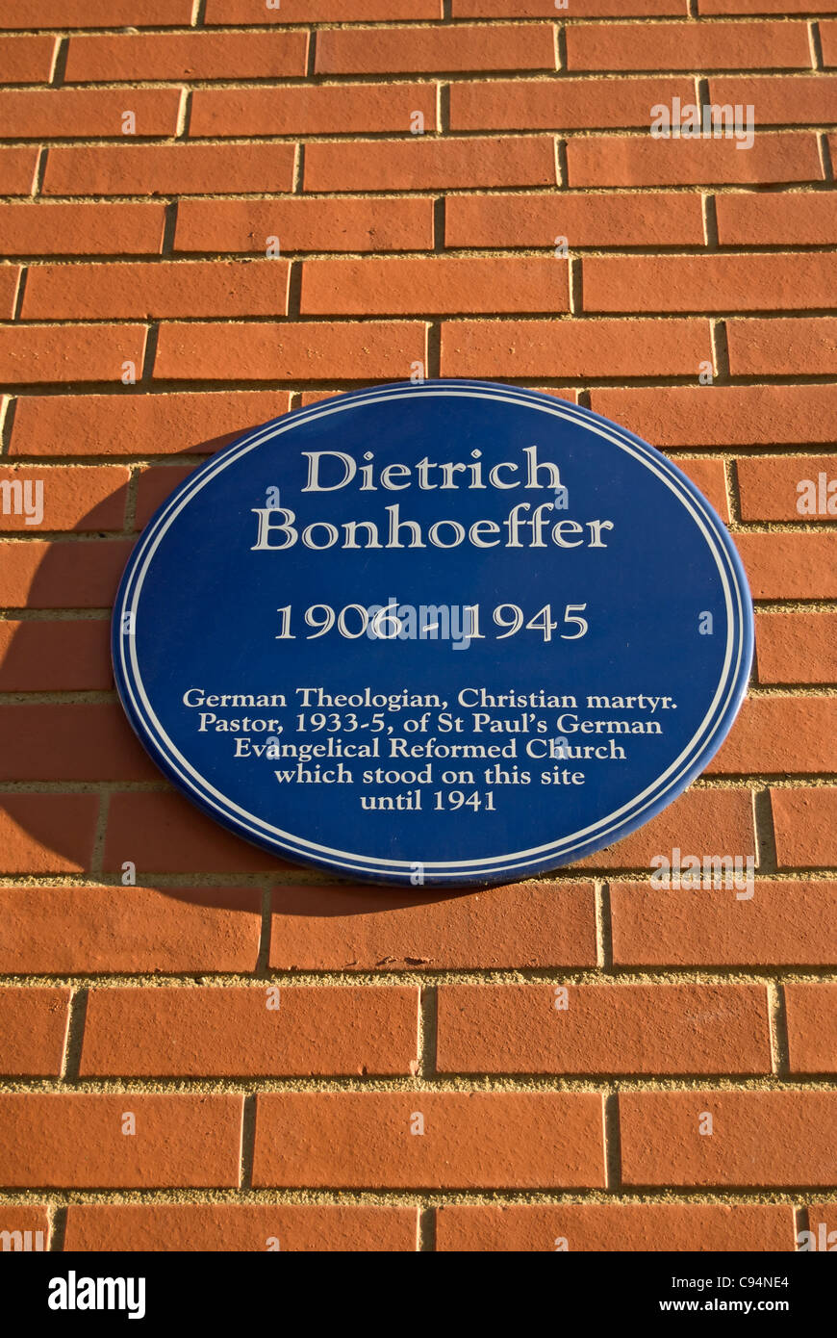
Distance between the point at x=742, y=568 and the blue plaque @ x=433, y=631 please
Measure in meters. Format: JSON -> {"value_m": 0.24}
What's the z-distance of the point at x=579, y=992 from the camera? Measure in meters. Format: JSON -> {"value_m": 1.20}
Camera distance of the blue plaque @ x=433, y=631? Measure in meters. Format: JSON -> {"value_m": 1.27}
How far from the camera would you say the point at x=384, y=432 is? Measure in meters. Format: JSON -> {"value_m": 1.34}
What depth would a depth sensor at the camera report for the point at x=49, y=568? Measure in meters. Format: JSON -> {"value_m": 1.34}
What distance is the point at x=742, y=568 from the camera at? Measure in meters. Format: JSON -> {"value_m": 1.28}
